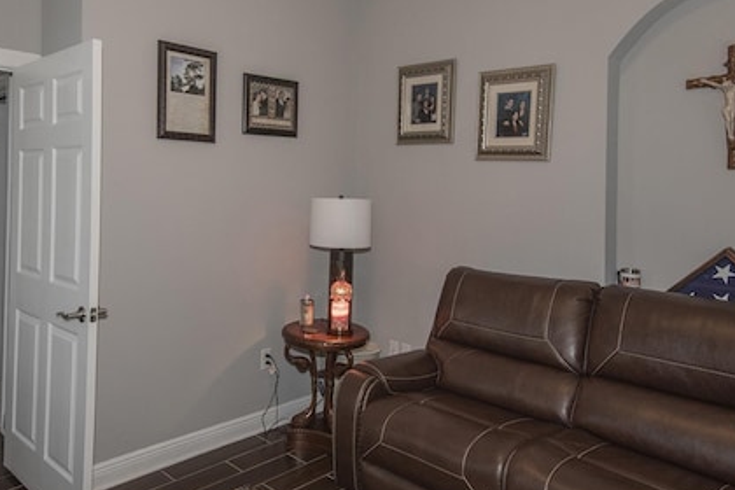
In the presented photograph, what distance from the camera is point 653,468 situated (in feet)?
7.16

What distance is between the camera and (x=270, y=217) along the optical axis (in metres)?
3.53

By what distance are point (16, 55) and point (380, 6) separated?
2287 mm

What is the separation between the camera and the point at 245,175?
3.36 m

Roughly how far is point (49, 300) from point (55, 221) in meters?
0.36

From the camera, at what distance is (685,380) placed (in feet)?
7.75

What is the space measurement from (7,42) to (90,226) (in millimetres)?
1284

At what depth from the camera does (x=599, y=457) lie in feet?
7.33

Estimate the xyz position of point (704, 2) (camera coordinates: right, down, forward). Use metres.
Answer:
(1.59, -1.16, 2.87)

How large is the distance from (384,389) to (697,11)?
2351 millimetres

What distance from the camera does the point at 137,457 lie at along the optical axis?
2925 millimetres

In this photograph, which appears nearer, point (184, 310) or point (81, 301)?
point (81, 301)

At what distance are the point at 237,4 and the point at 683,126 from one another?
2445 millimetres

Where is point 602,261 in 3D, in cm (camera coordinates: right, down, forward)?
(116, 8, 301)

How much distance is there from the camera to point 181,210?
3035mm

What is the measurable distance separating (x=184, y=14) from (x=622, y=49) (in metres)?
2.27

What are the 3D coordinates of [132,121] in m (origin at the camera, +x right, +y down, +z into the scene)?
(-1.19, -0.62, 2.78)

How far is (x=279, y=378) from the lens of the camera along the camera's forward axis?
12.1 ft

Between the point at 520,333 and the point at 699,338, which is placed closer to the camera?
the point at 699,338

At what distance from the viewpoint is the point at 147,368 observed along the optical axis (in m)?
2.97

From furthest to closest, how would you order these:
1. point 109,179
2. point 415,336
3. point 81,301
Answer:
point 415,336
point 109,179
point 81,301

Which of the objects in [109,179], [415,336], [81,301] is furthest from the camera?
[415,336]

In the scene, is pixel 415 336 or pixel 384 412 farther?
pixel 415 336
